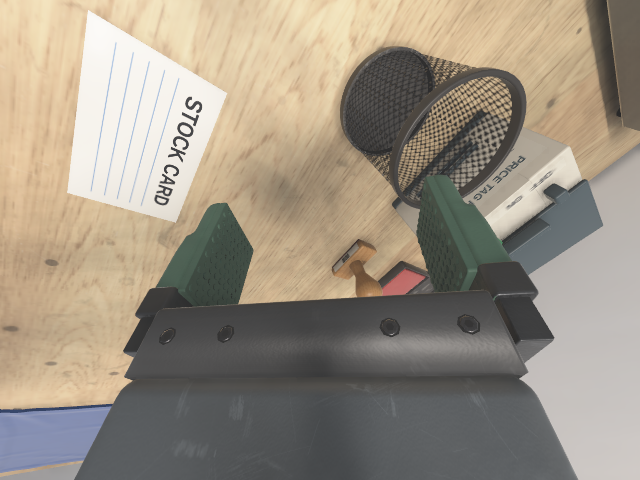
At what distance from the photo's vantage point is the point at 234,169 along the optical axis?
0.216 metres

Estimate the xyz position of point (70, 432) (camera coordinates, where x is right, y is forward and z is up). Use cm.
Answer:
(-47.2, 46.6, -36.4)

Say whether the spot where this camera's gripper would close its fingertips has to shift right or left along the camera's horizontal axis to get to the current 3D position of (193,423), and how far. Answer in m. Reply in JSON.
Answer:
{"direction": "left", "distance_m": 0.030}

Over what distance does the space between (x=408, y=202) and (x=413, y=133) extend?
10.6cm

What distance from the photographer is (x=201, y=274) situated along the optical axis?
0.100m

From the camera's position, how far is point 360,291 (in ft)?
0.945

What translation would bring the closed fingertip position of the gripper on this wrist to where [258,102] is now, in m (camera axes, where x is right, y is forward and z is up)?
(-0.050, 0.056, 0.093)

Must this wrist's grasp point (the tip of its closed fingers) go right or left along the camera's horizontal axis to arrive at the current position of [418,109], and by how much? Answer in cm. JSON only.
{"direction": "right", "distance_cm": 4.6}

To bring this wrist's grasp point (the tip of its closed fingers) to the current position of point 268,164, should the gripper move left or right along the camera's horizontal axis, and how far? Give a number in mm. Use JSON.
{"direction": "left", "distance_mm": 49}

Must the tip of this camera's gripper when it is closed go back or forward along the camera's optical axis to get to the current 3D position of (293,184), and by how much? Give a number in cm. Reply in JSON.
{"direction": "forward", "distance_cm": 11.1}

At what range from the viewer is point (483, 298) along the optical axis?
6.1 cm

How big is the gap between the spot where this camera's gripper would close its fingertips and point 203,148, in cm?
13.2

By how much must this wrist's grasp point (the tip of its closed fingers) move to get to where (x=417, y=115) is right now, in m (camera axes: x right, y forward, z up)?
(0.046, -0.007, 0.051)

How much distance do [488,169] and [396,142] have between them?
0.257 ft

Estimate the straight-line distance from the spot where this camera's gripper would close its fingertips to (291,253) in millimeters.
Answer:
182

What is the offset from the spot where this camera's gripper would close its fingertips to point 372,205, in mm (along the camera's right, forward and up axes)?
(58, 158, 29)

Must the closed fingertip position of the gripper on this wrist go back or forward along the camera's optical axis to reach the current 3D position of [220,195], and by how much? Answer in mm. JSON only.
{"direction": "forward", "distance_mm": 98}

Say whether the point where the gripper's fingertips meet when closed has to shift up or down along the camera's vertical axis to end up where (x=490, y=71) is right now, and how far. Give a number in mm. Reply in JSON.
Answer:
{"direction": "up", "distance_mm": 69}

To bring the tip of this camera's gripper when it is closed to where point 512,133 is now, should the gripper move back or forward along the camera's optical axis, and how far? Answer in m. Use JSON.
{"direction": "forward", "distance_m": 0.019}
